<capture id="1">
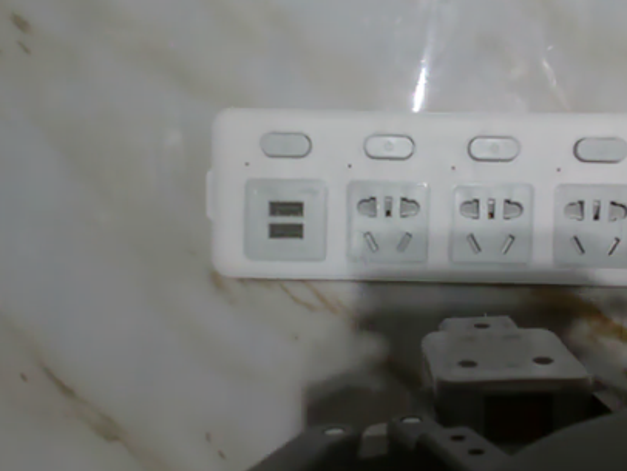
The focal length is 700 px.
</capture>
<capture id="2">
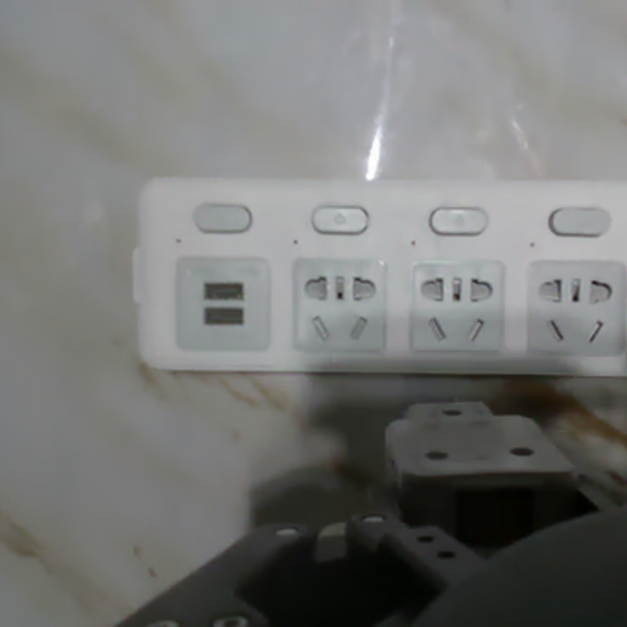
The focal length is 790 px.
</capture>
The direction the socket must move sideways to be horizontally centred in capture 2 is left.
